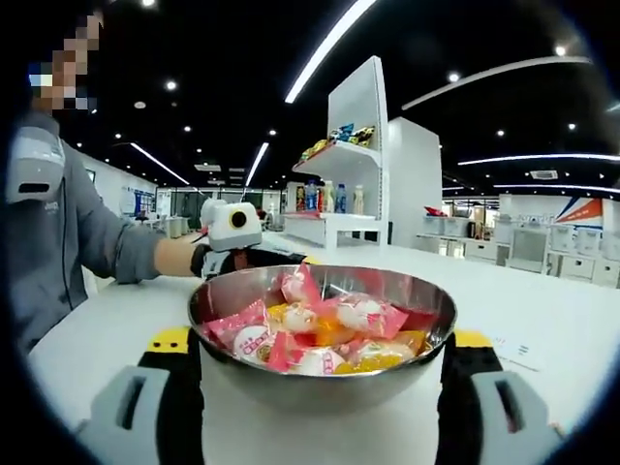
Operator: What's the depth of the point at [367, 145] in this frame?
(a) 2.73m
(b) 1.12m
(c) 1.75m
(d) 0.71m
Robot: (b) 1.12m
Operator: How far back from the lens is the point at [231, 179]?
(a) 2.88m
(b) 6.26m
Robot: (b) 6.26m
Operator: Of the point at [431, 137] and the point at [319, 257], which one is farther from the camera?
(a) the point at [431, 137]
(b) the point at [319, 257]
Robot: (a) the point at [431, 137]
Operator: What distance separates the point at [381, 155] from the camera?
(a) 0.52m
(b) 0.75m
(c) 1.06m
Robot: (c) 1.06m
